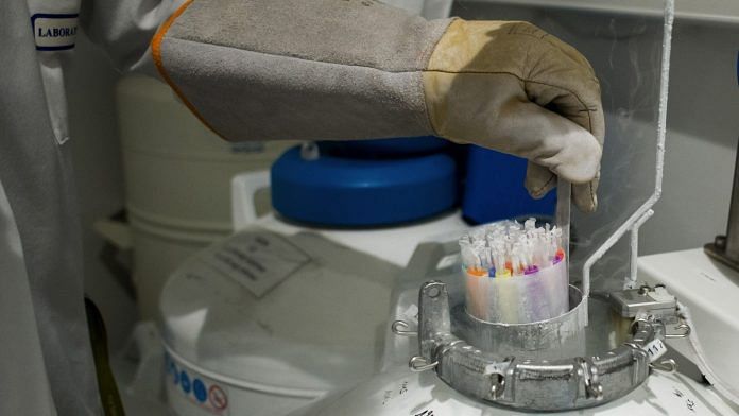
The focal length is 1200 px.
Prompt: Which lies at a shorter distance from the camera: the bundle of vials or the blue plastic lid seen at <361, 189>?
Response: the bundle of vials

Prompt: Please report the distance between the lens and the tan leather glove seen at <520, 101>. Write numbers in words.
Response: one hundred six centimetres

Prompt: From the image, estimate how long the blue plastic lid seen at <361, 189> really is. Write numbers in words.
Response: twenty-three centimetres

Prompt: In the real world, how wide is the tan leather glove seen at <520, 101>? Write numbers in words.
Response: eleven centimetres

Prompt: Could you tell me the width of the bundle of vials? Write numbers in words.
Response: ten centimetres

